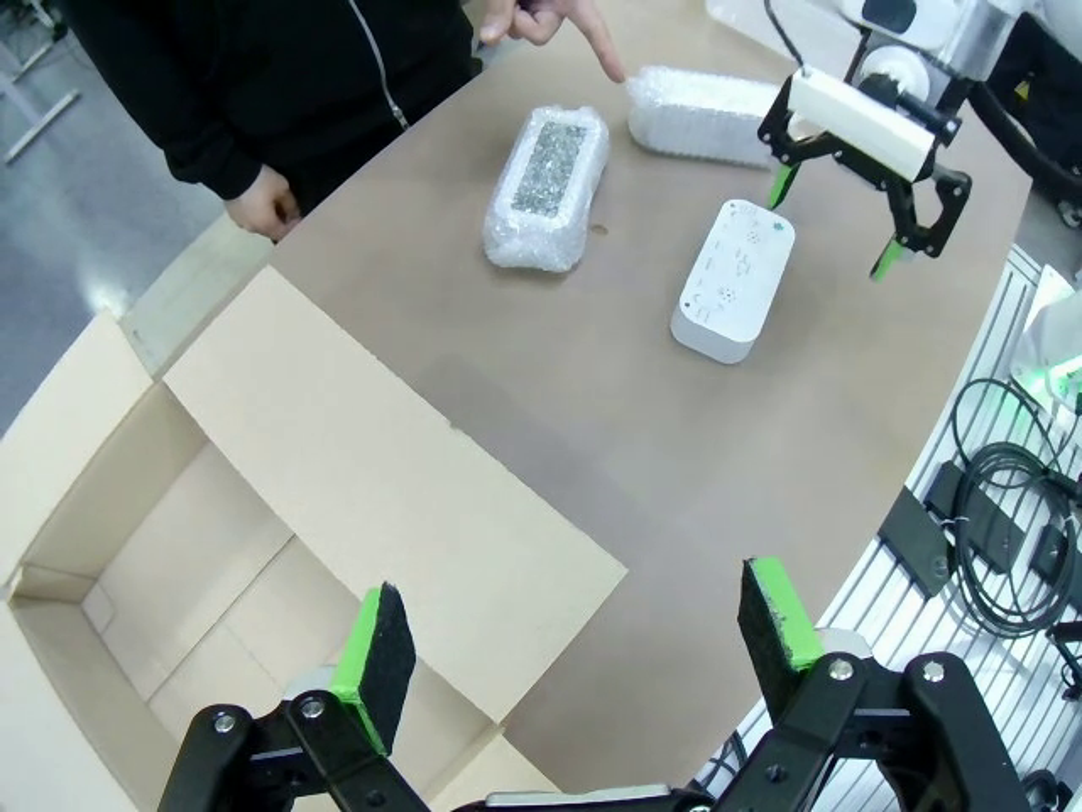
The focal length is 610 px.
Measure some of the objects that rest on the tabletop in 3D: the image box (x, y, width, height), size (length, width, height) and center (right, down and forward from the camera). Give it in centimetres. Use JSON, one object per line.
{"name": "white rectangular device", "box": [671, 200, 124, 164], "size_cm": [14.2, 7.1, 4.8], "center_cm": [16.4, -10.3, 49.9]}
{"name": "bubble wrapped package", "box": [484, 107, 125, 165], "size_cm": [16.8, 8.2, 5.2], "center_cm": [1.0, -19.2, 53.2]}

